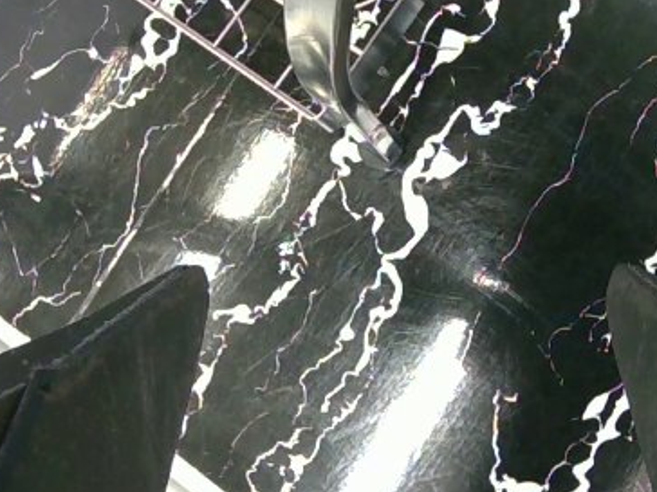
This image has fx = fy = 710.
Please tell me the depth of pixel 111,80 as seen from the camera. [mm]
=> 402 millimetres.
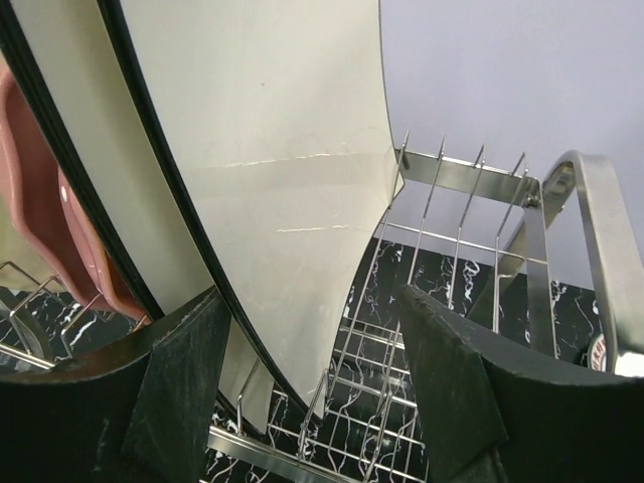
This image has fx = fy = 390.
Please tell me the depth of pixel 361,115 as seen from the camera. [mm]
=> 253 millimetres.
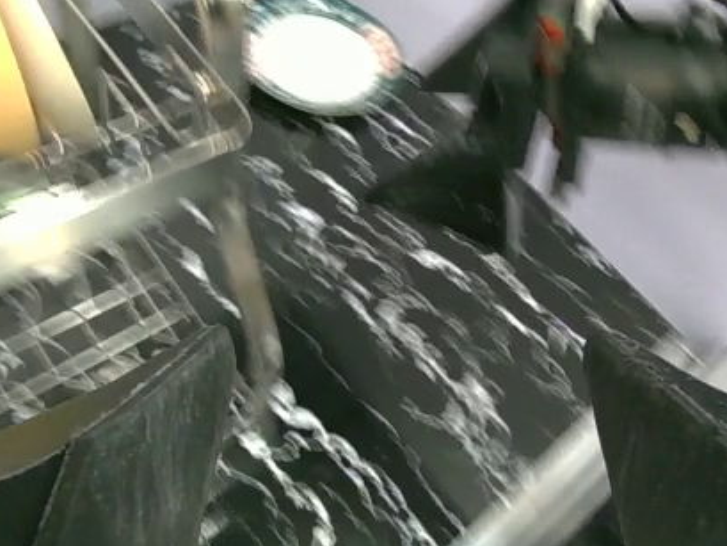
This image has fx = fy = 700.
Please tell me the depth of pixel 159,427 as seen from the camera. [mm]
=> 104 millimetres.
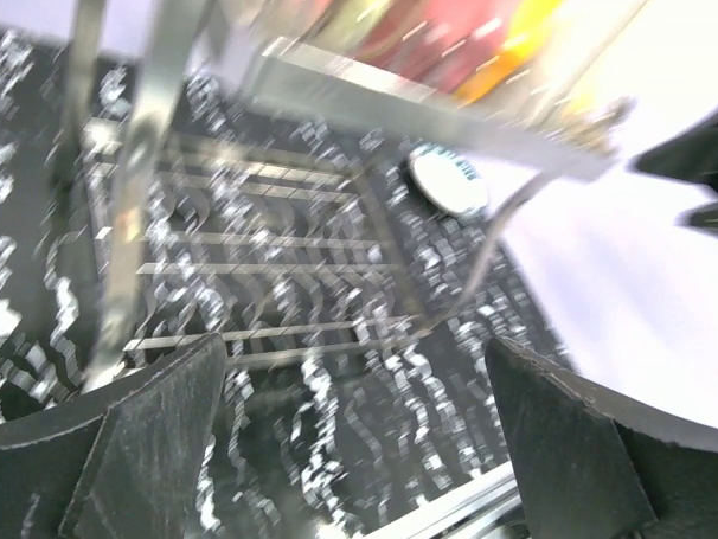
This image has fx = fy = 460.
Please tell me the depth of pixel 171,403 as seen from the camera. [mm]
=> 100 millimetres.
